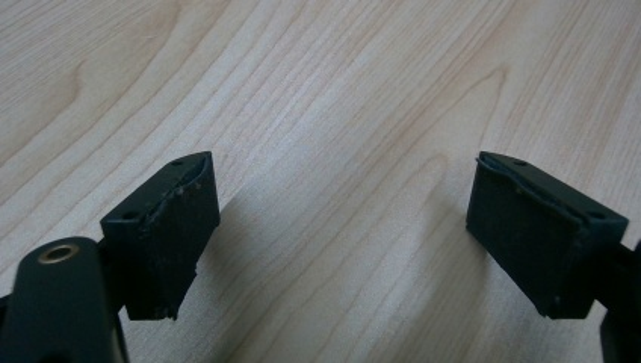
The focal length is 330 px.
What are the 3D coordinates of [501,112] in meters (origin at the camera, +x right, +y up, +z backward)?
(0.068, 0.026, -0.123)

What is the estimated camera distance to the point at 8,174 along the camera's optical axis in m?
0.113

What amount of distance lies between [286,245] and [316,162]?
0.030m

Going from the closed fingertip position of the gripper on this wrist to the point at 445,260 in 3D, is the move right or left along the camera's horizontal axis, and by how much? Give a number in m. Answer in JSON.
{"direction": "right", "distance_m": 0.034}

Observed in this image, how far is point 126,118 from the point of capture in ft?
0.399

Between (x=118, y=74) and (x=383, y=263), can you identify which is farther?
(x=118, y=74)

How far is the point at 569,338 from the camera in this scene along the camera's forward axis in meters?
0.093

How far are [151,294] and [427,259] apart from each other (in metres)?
0.076

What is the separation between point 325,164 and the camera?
0.375 ft

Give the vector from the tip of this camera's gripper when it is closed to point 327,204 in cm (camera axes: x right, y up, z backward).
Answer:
(-0.3, -1.2, -0.1)

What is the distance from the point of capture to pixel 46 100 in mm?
125

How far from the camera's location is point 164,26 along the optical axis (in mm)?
139

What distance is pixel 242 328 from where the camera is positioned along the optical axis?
94mm

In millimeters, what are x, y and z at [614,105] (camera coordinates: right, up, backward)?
(111, 29, -123)

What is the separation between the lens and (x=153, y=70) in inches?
5.12

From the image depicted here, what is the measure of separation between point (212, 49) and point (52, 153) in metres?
0.070

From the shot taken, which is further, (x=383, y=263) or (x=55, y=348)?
(x=383, y=263)

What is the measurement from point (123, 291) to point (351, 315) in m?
0.059

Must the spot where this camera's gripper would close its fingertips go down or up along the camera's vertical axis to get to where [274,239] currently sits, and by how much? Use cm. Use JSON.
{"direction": "down", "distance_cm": 2.3}

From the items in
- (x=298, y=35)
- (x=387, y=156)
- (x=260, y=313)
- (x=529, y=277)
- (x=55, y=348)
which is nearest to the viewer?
(x=55, y=348)

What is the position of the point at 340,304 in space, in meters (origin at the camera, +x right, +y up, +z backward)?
(0.006, -0.036, -0.096)

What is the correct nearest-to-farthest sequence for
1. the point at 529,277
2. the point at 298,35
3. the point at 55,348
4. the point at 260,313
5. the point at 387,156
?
the point at 55,348
the point at 529,277
the point at 260,313
the point at 387,156
the point at 298,35

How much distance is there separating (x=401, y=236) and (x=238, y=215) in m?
0.053

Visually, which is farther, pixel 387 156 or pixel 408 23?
pixel 408 23

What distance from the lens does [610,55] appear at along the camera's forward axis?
133 mm

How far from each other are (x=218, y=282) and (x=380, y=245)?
2.00 inches

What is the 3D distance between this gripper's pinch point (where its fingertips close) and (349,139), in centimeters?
1.6
